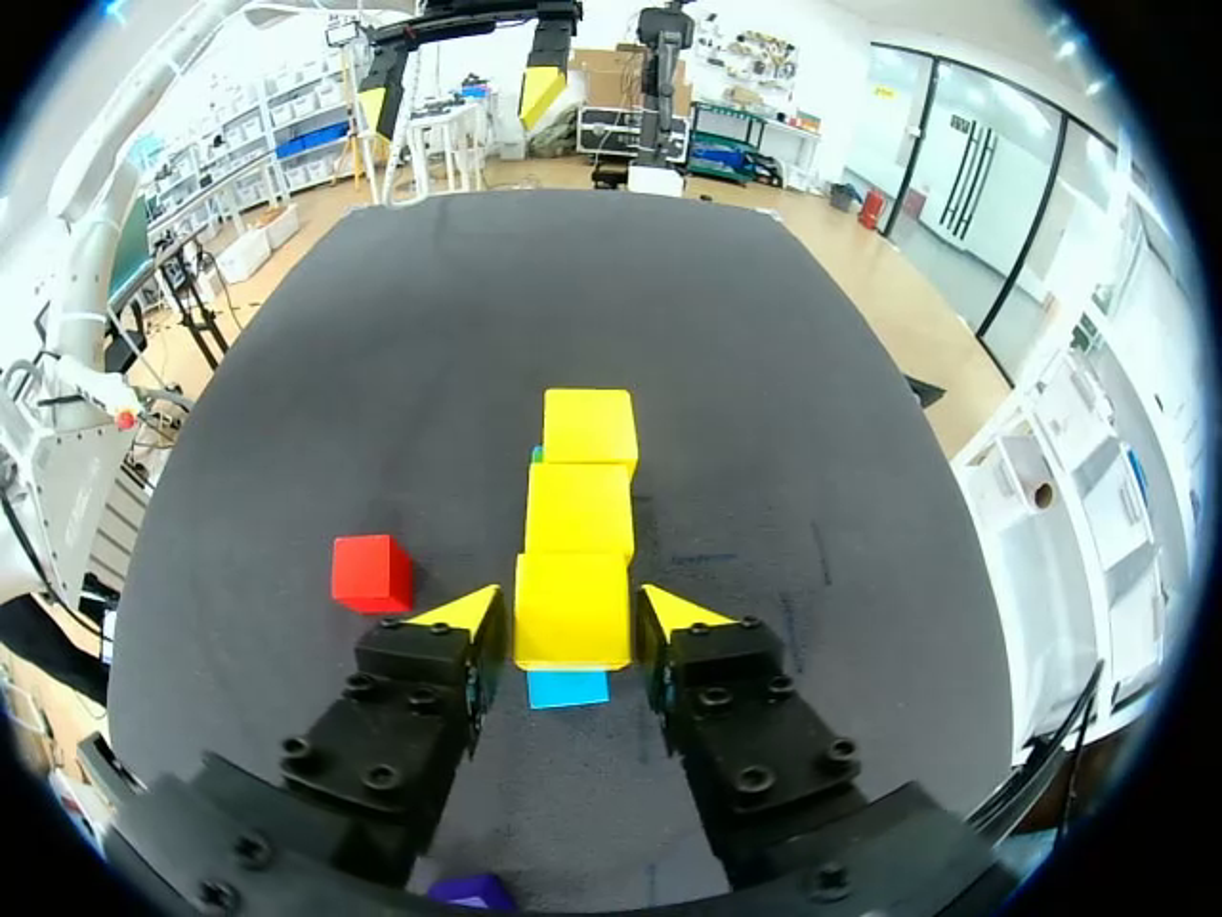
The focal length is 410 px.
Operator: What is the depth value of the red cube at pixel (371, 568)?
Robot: About 15.4 cm.
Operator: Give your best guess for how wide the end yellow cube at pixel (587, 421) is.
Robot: Looks like 3.0 cm.
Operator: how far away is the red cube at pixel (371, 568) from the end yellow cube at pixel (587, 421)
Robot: Roughly 11.5 cm.
